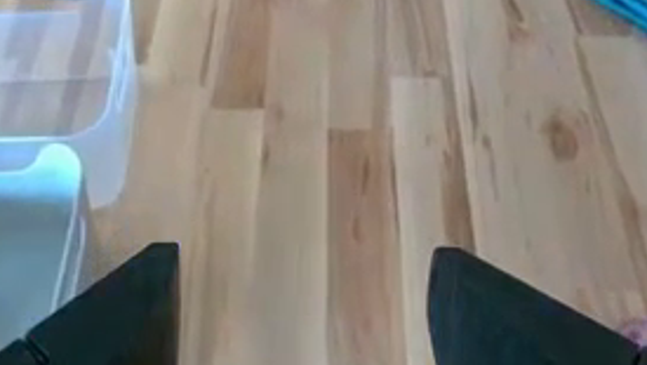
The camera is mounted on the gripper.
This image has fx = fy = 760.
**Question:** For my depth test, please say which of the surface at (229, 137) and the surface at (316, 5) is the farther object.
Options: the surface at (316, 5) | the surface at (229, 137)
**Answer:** the surface at (316, 5)

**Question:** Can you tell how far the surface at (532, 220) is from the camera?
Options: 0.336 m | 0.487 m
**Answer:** 0.487 m

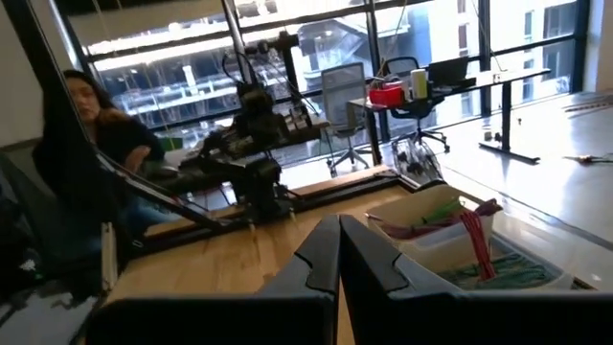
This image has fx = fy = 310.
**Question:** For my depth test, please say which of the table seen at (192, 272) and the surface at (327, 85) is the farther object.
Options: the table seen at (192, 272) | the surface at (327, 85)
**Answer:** the surface at (327, 85)

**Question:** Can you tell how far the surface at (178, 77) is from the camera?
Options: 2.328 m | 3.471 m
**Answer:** 3.471 m

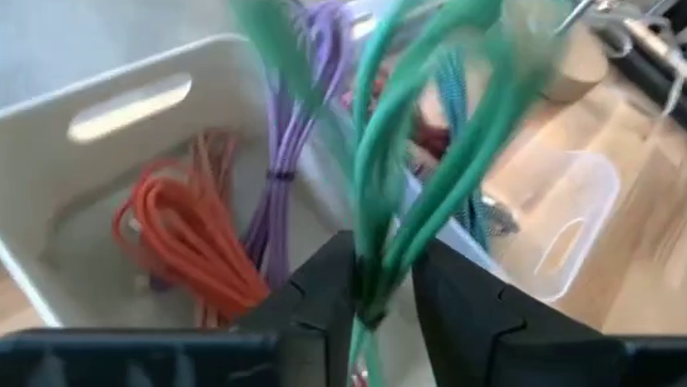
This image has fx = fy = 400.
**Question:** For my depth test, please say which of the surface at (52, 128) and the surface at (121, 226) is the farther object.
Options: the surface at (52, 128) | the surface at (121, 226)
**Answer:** the surface at (121, 226)

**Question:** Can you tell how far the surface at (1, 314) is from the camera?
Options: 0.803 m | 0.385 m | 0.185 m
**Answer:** 0.185 m

